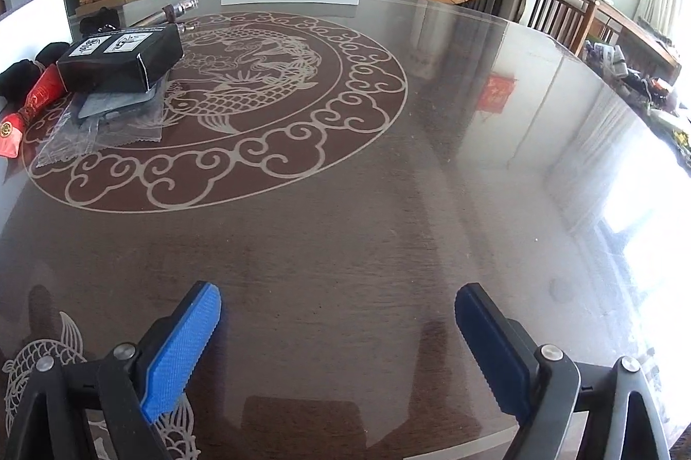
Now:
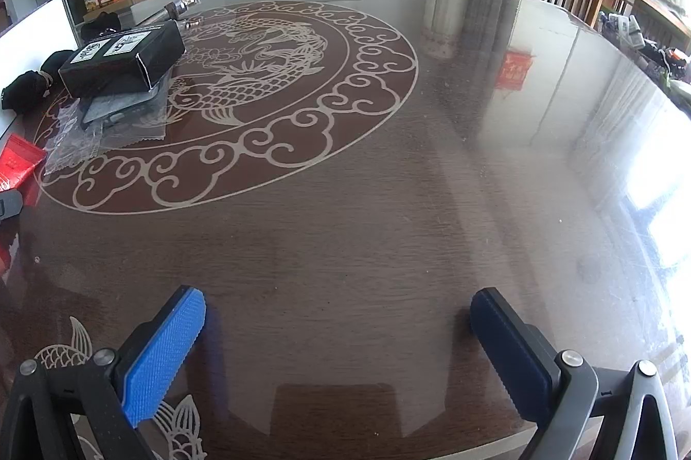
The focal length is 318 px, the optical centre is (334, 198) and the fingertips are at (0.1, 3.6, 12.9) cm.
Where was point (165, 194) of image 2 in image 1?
[161, 195]
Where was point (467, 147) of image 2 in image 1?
[450, 167]
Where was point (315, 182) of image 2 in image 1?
[308, 193]
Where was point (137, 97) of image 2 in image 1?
[134, 97]
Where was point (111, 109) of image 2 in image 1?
[107, 107]
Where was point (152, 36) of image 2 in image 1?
[153, 37]
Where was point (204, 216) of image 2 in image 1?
[200, 219]
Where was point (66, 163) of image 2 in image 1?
[58, 157]
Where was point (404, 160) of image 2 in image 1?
[391, 177]
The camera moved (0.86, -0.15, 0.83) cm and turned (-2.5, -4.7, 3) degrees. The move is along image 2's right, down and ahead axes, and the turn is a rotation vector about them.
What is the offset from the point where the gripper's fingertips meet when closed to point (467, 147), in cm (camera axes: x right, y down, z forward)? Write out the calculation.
In image 1: (450, 167)
Lens distortion: too large to triangulate
Estimated depth ≈ 17.0 cm
Right of the camera ≈ 7.7 cm
Down from the camera ≈ -2.9 cm
From the fingertips = (right, down, depth) - fingertips = (7.7, -2.9, 17.0) - (0.1, 3.6, 12.9) = (7.6, -6.5, 4.1) cm
Is that point where the fingertips would close? no
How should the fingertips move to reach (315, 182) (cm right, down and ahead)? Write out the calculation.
In image 1: (308, 193)
Lens distortion: small
With the camera's turn undone = (308, 193) rotated by (2.5, 4.7, -3) degrees = (334, 180)
Disparity in x = 334 - 315 = 19 px
Pixels from centre = 334 - 334 = 0 px
Depth = (focal length · move right - pixels from centre · move ahead) / disparity = (318 · 0.86 - 0 · 0.83) / 19 = (273.48 - 0) / 19 = 273.48 / 19 = 14.4 cm
Right of the camera = (x - centre x) · depth / focal length = (315 - 334) · 14.4 / 318 = -0.9 cm
Down from the camera = (y - centre y) · depth / focal length = (182 - 198) · 14.4 / 318 = -0.7 cm
From the fingertips = (right, down, depth) - fingertips = (-0.9, -0.7, 14.4) - (0.1, 3.6, 12.9) = (-1.0, -4.3, 1.5) cm
Is that point where the fingertips would close? no
